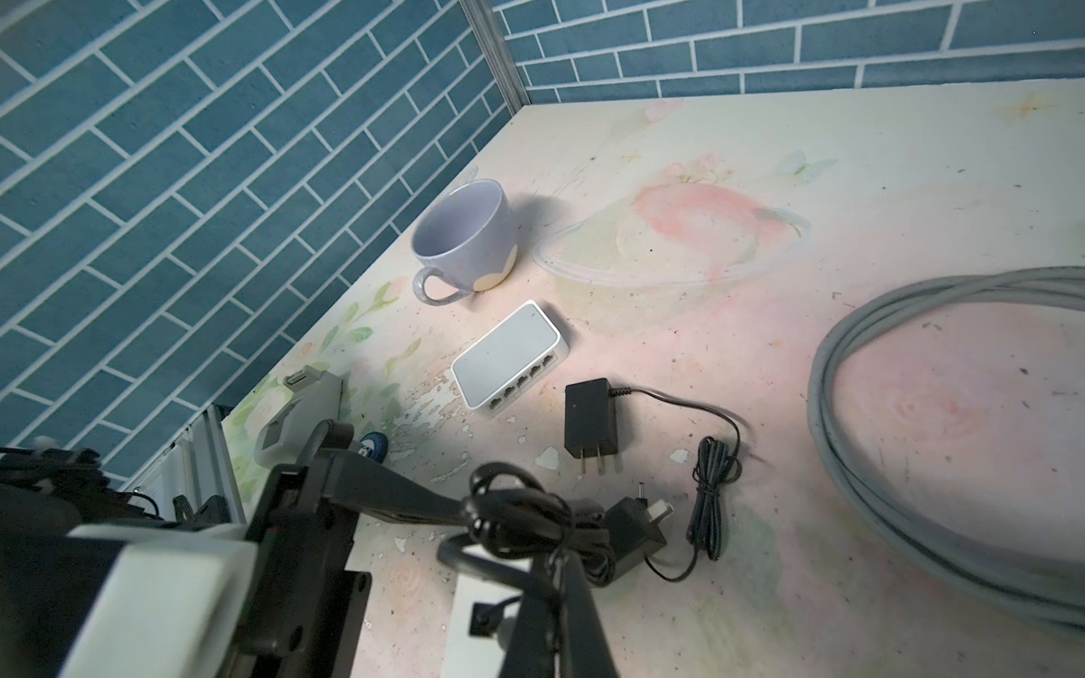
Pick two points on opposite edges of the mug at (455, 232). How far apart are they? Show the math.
Physical span ≈ 12.3 cm
Opposite edges: (444, 197), (475, 291)
Apparent span = sqrt((475 - 444)^2 + (291 - 197)^2) = 99 px
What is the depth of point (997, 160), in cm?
28.8
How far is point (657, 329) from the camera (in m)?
0.330
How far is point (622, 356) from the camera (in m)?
0.330
